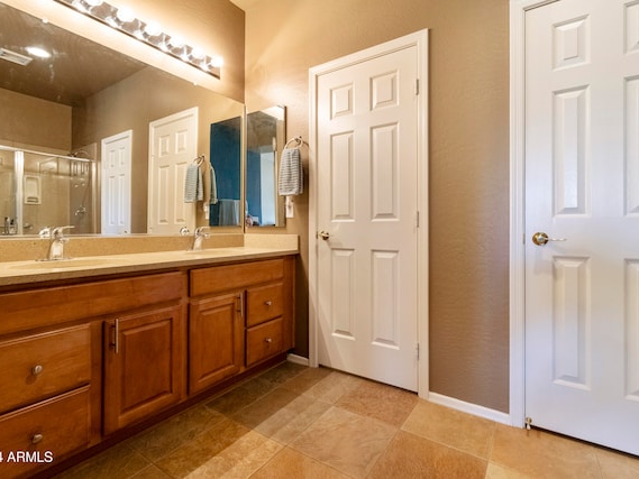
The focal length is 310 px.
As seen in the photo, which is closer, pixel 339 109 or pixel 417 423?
pixel 417 423

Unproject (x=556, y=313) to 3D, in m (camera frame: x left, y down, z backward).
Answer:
(-1.09, 0.34, -1.40)

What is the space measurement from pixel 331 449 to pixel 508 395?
0.89 metres

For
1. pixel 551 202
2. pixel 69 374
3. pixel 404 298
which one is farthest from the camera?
pixel 404 298

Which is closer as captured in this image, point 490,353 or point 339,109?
point 490,353

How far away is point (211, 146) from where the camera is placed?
230 cm

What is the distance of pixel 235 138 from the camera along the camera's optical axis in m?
2.45

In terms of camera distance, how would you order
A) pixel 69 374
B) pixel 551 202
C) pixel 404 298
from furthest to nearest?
pixel 404 298 → pixel 551 202 → pixel 69 374

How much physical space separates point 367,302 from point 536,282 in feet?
2.98

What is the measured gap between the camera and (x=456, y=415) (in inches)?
62.7

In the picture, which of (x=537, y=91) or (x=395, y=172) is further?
(x=395, y=172)

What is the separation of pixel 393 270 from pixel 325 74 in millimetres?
1377

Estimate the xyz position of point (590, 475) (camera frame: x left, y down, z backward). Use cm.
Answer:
(-106, 92, -119)

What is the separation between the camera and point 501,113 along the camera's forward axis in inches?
59.1

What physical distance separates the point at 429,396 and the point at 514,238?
0.97 m

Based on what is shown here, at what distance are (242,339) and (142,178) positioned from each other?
3.72ft

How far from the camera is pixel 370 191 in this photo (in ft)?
6.30

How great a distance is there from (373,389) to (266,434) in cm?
69

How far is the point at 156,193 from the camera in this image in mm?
2001

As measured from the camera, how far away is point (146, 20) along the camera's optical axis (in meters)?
1.96

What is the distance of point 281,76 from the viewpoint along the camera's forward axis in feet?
7.65

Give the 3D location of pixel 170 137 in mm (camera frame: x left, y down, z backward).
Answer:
(954, -656, -2055)

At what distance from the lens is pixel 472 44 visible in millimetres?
1574
